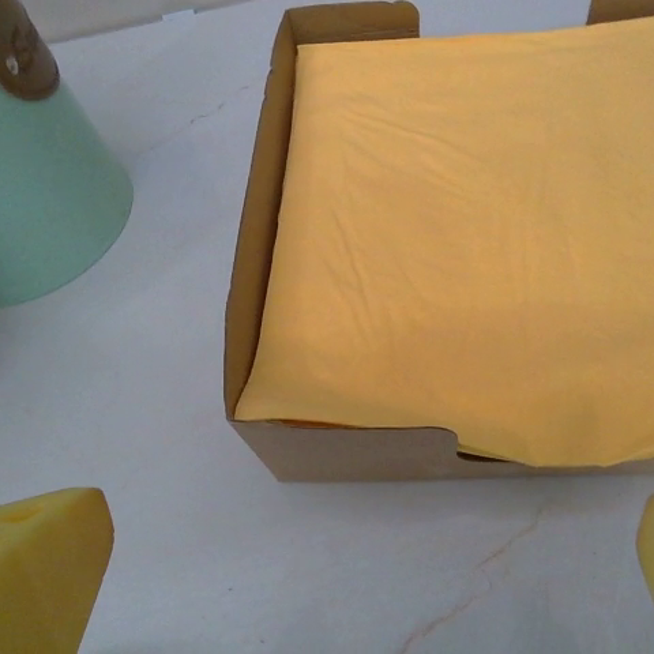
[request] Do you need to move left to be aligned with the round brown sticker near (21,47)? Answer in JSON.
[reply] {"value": true}
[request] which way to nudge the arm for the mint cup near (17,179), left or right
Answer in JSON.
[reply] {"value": "left"}
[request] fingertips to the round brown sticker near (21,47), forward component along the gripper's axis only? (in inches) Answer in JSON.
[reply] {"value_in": 6.1}
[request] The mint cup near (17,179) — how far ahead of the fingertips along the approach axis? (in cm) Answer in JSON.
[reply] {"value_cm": 14.1}
